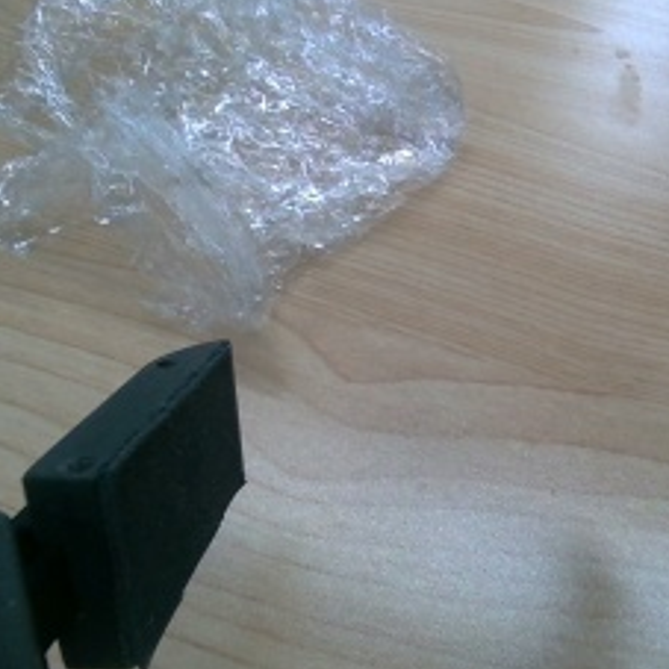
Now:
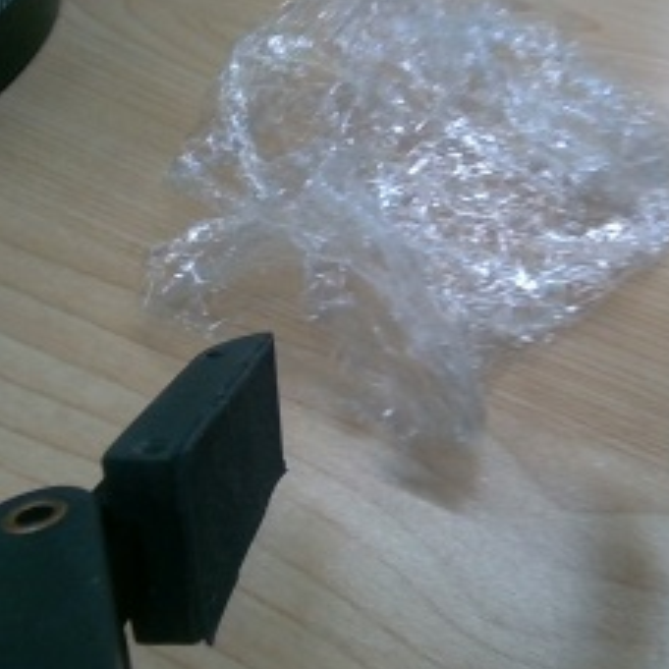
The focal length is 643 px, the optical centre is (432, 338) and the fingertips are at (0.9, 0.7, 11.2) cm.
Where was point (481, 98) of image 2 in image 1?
[278, 43]
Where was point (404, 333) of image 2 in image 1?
[207, 248]
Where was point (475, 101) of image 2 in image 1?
[274, 46]
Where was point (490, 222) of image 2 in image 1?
[292, 152]
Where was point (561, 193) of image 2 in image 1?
[354, 124]
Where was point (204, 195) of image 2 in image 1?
[16, 135]
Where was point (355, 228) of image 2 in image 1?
[161, 160]
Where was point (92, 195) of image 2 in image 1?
out of view
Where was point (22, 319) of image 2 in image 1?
out of view
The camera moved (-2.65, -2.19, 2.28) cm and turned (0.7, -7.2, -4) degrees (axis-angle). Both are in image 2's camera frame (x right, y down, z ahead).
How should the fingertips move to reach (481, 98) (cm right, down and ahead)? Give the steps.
Same point in image 1: (278, 43)
Lens distortion: small
Corrected for the turn = (278, 43) rotated by (-0.7, 7.2, 4) degrees = (382, 51)
Shift in x = 382 - 481 = -99 px
Pixels from centre = 382 - 432 = -50 px
Depth = (focal length * move right - pixels from centre * move ahead) / shift = (643 * (-2.65) - (-50) * 2.28) / (-99) = (-1703.95 - (-114)) / (-99) = -1589.95 / (-99) = 16.1 cm
Right of the camera = (x - centre x) * depth / focal length = (481 - 432) * 16.1 / 643 = 1.2 cm
Down from the camera = (y - centre y) * depth / focal length = (98 - 338) * 16.1 / 643 = -6.0 cm
Offset = (right, down, depth) - fingertips = (1.2, -6.0, 16.1) - (0.9, 0.7, 11.2) = (0.3, -6.7, 4.9) cm
Between the fingers? no
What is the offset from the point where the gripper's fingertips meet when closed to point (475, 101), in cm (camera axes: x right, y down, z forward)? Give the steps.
Same point in image 1: (274, 46)
Lens distortion: small
Corrected for the turn = (274, 46) rotated by (-0.7, 7.2, 4) degrees = (378, 54)
Shift in x = 378 - 475 = -97 px
Pixels from centre = 378 - 432 = -54 px
Depth = (focal length * move right - pixels from centre * move ahead) / shift = (643 * (-2.65) - (-54) * 2.28) / (-97) = (-1703.95 - (-123.12)) / (-97) = -1580.83 / (-97) = 16.3 cm
Right of the camera = (x - centre x) * depth / focal length = (475 - 432) * 16.3 / 643 = 1.1 cm
Down from the camera = (y - centre y) * depth / focal length = (101 - 338) * 16.3 / 643 = -6.0 cm
Offset = (right, down, depth) - fingertips = (1.1, -6.0, 16.3) - (0.9, 0.7, 11.2) = (0.2, -6.7, 5.1) cm
Between the fingers? no
